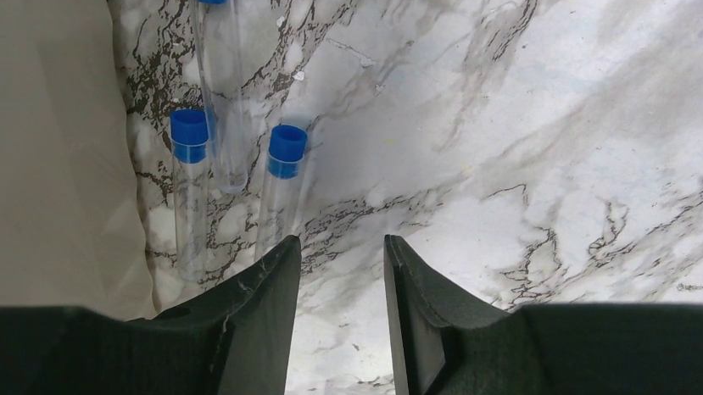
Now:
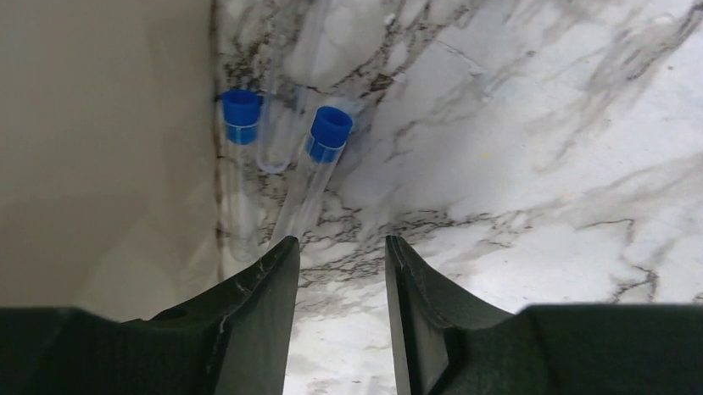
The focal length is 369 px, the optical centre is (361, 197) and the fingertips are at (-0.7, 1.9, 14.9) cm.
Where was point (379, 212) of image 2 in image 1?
[302, 209]
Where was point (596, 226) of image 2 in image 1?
[496, 195]
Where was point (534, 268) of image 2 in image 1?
[453, 242]
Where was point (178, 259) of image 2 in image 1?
[105, 287]
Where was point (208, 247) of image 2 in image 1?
[138, 270]
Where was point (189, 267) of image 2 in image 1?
[117, 293]
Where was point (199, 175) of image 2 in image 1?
[117, 194]
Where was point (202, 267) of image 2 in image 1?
[133, 291]
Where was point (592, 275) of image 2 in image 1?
[503, 241]
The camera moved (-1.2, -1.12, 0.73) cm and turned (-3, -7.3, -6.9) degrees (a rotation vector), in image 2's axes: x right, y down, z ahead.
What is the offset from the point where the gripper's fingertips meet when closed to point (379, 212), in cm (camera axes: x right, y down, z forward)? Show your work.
Match in image 1: (302, 209)
Lens distortion: small
With the camera's turn undone = (302, 209) rotated by (3, 7.3, 6.9) degrees = (350, 185)
Disparity in x = 350 - 379 = -29 px
Pixels from centre = 350 - 361 = -11 px
Depth = (focal length × move right - pixels from centre × move ahead) / disparity = (369 × (-1.2) - (-11) × 0.73) / (-29) = (-442.8 - (-8.03)) / (-29) = -434.77 / (-29) = 15.0 cm
Right of the camera = (x - centre x) × depth / focal length = (379 - 361) × 15.0 / 369 = 0.7 cm
Down from the camera = (y - centre y) × depth / focal length = (212 - 197) × 15.0 / 369 = 0.6 cm
Offset = (right, down, depth) - fingertips = (0.7, 0.6, 15.0) - (-0.7, 1.9, 14.9) = (1.4, -1.3, 0.1) cm
Is that point where the fingertips would close? maybe
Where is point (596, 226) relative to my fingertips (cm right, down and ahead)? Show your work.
Match in image 1: (496, 195)
Lens distortion: small
With the camera's turn undone = (496, 195) rotated by (3, 7.3, 6.9) degrees = (553, 195)
Disparity in x = 553 - 596 = -43 px
Pixels from centre = 553 - 361 = 192 px
Depth = (focal length × move right - pixels from centre × move ahead) / disparity = (369 × (-1.2) - 192 × 0.73) / (-43) = (-442.8 - 140.16) / (-43) = -582.96 / (-43) = 13.6 cm
Right of the camera = (x - centre x) × depth / focal length = (596 - 361) × 13.6 / 369 = 8.7 cm
Down from the camera = (y - centre y) × depth / focal length = (226 - 197) × 13.6 / 369 = 1.1 cm
Offset = (right, down, depth) - fingertips = (8.7, 1.1, 13.6) - (-0.7, 1.9, 14.9) = (9.4, -0.8, -1.3) cm
Is that point where the fingertips would close? no
